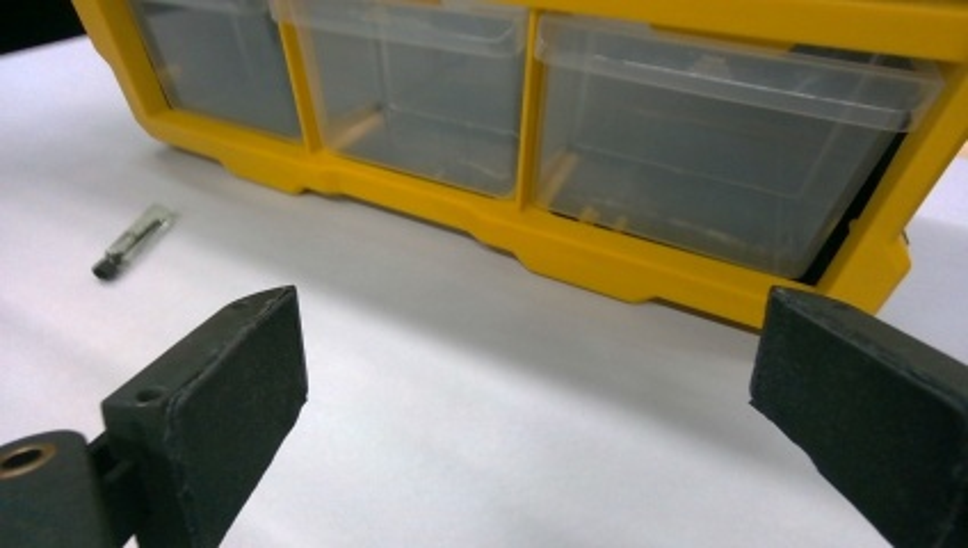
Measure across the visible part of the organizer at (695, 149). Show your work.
True span ≈ 31.8 cm
Edge pixels: (222, 163), (946, 163)
Apparent span = 946 − 222 = 724 px
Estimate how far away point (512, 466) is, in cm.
15.6
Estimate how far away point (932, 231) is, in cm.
25.0
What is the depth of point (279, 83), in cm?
25.0
